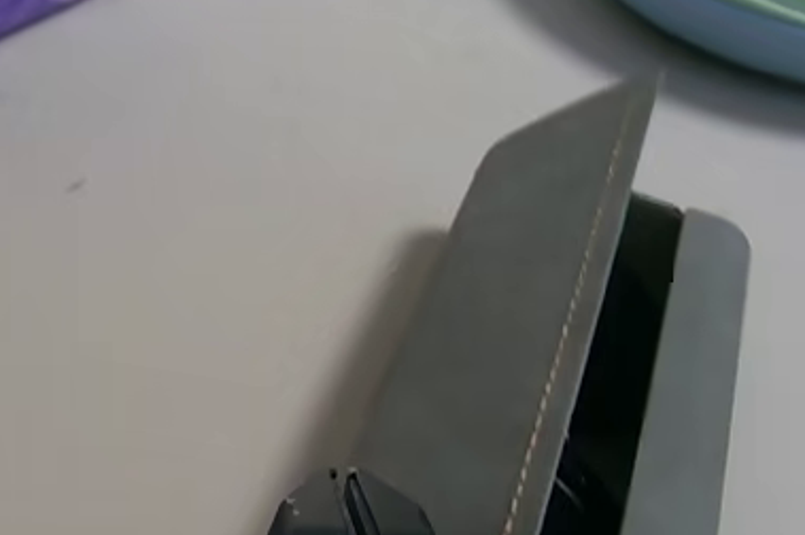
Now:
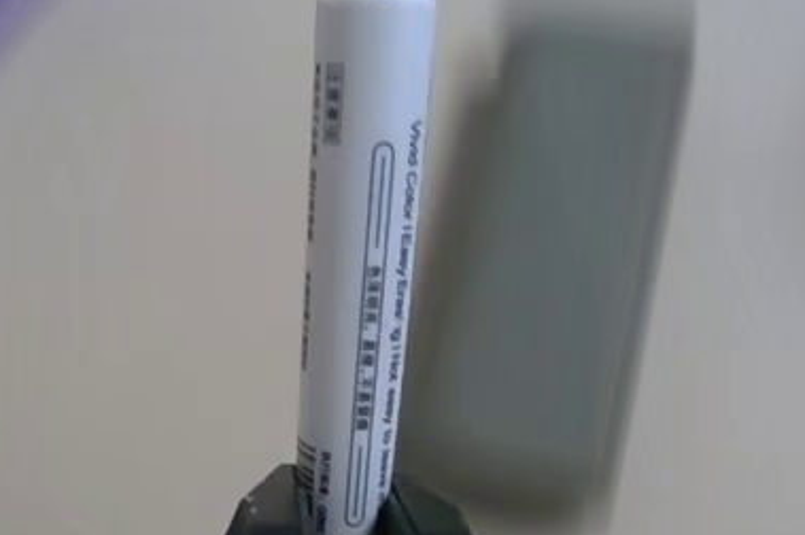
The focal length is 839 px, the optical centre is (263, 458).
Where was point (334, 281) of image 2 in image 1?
moved
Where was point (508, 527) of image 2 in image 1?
out of view
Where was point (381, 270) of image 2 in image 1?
moved
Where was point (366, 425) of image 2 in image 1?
moved
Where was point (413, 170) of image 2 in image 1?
moved
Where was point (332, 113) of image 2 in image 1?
moved
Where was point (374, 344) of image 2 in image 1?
moved
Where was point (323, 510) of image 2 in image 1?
moved
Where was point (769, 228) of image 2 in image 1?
out of view
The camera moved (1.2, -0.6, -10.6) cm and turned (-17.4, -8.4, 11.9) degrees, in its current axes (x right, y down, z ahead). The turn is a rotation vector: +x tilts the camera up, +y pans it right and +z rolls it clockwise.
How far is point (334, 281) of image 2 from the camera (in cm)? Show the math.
In image 1: it moved, so can't triangulate
Estimated depth: about 10.4 cm
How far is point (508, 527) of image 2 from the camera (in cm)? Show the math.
In image 1: out of view, so can't triangulate
Estimated depth: about 25.7 cm
